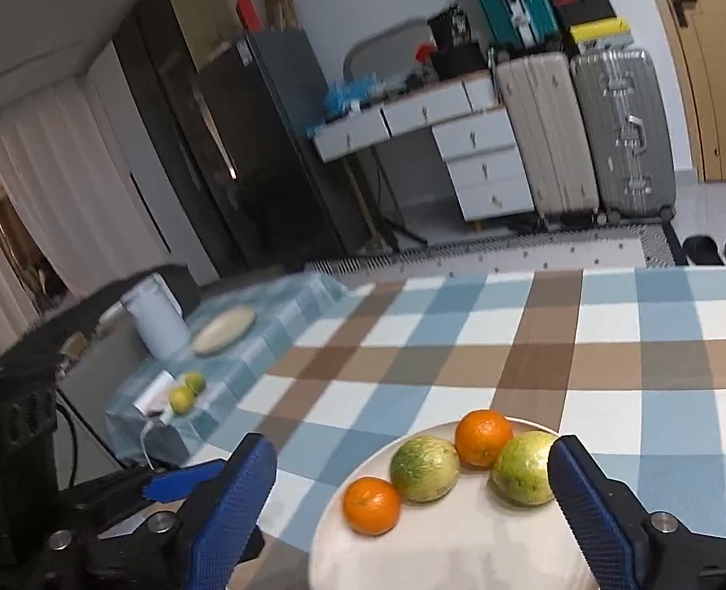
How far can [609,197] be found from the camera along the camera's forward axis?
5.557ft

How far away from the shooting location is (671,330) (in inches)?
12.58

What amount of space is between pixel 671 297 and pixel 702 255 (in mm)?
1244

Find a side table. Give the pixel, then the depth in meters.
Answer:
(239, 370), 0.903 meters

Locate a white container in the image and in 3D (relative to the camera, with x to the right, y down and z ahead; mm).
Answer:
(155, 315), at (-704, 51, 1211)

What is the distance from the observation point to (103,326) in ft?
4.462

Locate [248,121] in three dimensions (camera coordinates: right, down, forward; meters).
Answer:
(-0.836, -1.242, 2.562)

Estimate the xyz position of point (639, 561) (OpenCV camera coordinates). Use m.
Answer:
(0.054, 0.053, 0.051)

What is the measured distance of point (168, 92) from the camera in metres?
2.801

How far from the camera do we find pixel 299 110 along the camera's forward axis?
8.265 ft

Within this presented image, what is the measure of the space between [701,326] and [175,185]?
391.5 centimetres

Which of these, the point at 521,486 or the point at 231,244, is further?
the point at 231,244

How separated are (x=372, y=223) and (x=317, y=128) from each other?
838mm

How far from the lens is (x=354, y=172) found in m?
2.772

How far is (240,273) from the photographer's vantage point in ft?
11.737

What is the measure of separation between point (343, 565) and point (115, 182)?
4.170 metres

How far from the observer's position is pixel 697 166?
1.925 meters

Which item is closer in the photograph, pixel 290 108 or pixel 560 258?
pixel 560 258

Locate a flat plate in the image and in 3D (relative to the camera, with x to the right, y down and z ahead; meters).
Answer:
[223, 329], at (-0.412, 0.093, 1.115)

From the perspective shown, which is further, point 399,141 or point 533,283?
point 399,141
